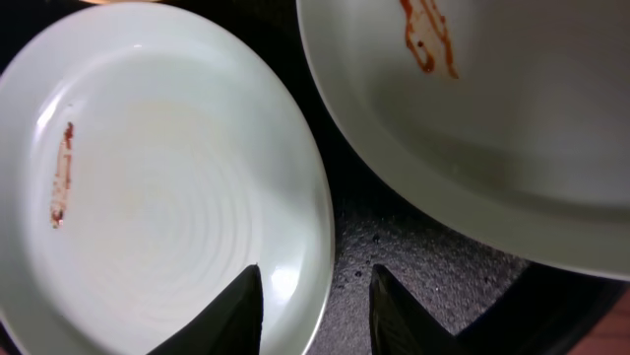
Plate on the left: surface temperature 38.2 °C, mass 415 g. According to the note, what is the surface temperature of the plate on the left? 38.2 °C
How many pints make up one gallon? 8 pints
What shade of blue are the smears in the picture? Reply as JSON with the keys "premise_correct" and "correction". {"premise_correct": false, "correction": "The smears are reddish-brown, not blue."}
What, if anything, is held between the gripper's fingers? Nothing is held, as the fingers are apart.
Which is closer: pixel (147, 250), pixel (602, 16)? Pixel (602, 16).
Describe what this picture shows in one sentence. Two pale plates with reddish-brown smears lie on a dark speckled surface, with two black gripper fingertips at the bottom edge.
